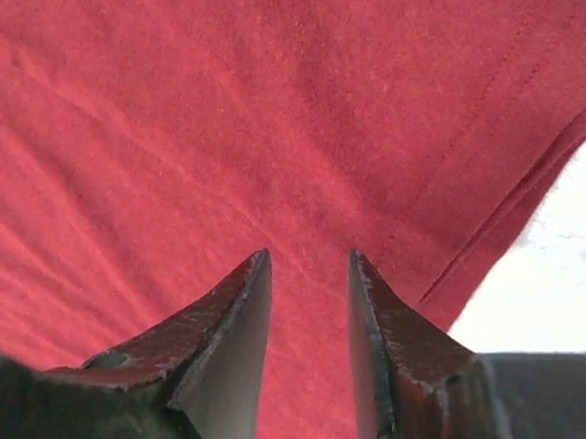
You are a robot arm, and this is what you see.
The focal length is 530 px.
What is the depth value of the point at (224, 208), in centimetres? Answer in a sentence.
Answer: Seen from the camera, the point at (224, 208) lies at a depth of 20.9 cm.
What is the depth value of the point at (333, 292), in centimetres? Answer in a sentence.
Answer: Seen from the camera, the point at (333, 292) lies at a depth of 20.8 cm.
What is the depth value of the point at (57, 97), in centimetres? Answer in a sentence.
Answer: Seen from the camera, the point at (57, 97) lies at a depth of 21.5 cm.
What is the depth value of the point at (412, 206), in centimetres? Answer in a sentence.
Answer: Seen from the camera, the point at (412, 206) lies at a depth of 17.1 cm.
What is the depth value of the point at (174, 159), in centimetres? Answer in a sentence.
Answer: Seen from the camera, the point at (174, 159) lies at a depth of 20.6 cm.
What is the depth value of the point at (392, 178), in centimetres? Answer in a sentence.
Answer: Seen from the camera, the point at (392, 178) lies at a depth of 16.9 cm.
